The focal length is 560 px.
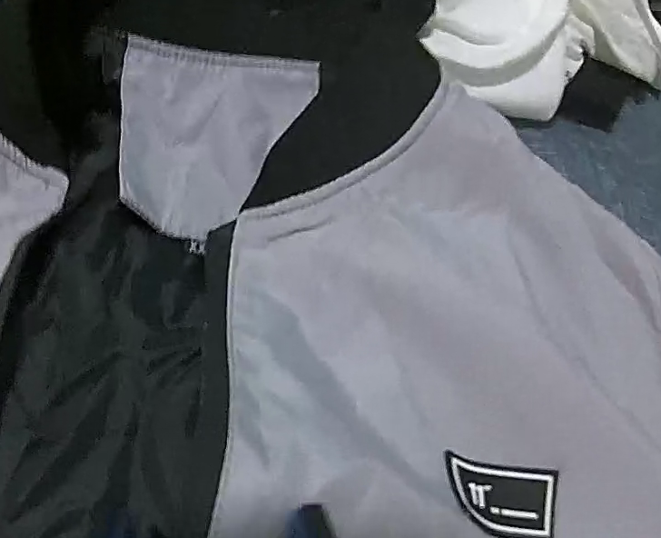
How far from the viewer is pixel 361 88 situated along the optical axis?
24.3 centimetres

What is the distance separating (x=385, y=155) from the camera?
0.772 feet

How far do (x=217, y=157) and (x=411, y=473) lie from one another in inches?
5.72

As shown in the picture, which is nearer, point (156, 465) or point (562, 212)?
point (156, 465)

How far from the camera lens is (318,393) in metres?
0.170

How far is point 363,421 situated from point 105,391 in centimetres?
7.8

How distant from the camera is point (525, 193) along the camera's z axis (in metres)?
0.249

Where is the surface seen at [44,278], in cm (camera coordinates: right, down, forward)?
(-9.6, 0.1, 17.3)

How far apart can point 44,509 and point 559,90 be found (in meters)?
0.353

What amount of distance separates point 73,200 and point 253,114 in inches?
3.35

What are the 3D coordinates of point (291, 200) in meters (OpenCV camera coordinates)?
(-0.015, -0.027, 0.223)

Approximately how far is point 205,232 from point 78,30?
4.54 inches

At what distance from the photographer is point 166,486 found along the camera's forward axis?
0.139 meters

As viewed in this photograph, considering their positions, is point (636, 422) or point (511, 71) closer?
point (636, 422)

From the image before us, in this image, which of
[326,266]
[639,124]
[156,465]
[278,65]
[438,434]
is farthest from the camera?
[639,124]

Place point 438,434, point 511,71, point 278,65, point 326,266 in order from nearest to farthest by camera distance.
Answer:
point 438,434
point 326,266
point 278,65
point 511,71

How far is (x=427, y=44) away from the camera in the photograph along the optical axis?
0.287 meters

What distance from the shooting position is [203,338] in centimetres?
17.5

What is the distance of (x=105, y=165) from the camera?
210 millimetres

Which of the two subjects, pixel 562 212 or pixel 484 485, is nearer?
pixel 484 485

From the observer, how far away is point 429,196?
0.233m

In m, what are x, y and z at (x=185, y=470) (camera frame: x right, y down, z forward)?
(-0.039, 0.055, 0.144)
